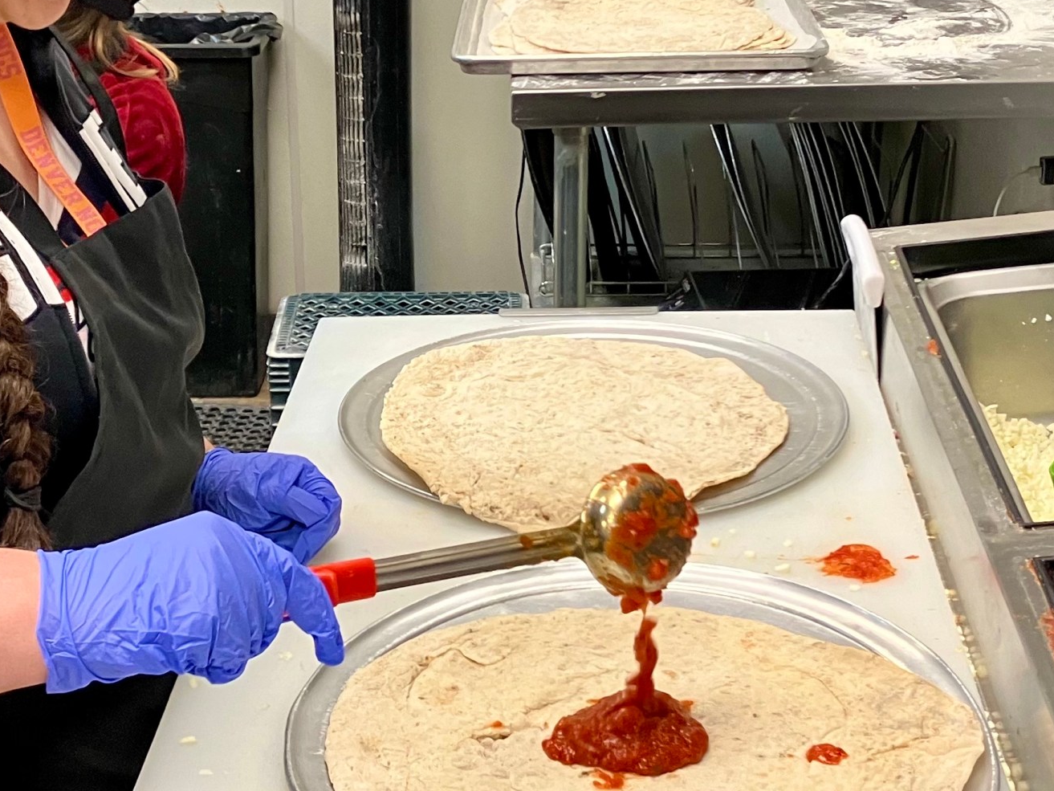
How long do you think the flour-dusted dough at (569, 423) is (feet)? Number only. 1.0
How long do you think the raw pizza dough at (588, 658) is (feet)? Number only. 1.3
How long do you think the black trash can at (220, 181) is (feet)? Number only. 1.9
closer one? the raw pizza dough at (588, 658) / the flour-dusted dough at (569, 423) raw pizza dough
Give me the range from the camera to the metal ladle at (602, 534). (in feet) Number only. 4.5
